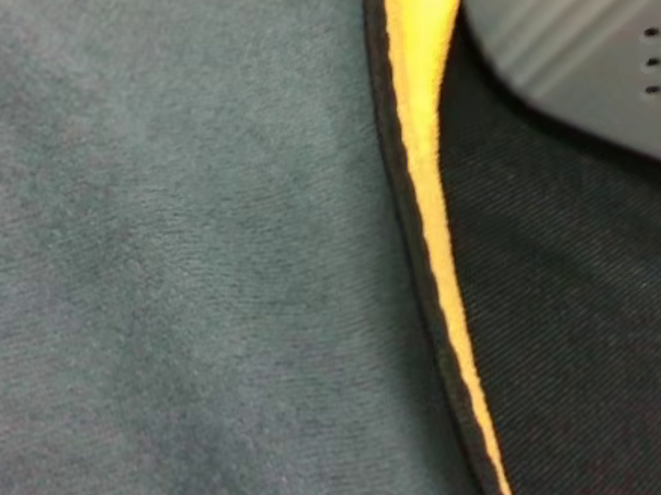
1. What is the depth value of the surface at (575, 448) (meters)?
Estimated at 0.28 m.
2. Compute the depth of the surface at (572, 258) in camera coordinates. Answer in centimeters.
The surface at (572, 258) sits about 31 cm away.
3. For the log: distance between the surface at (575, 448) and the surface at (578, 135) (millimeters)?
118 mm
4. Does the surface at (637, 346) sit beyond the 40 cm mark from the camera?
no
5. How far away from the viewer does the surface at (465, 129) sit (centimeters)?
33 cm from the camera.
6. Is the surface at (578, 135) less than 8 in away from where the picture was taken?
no
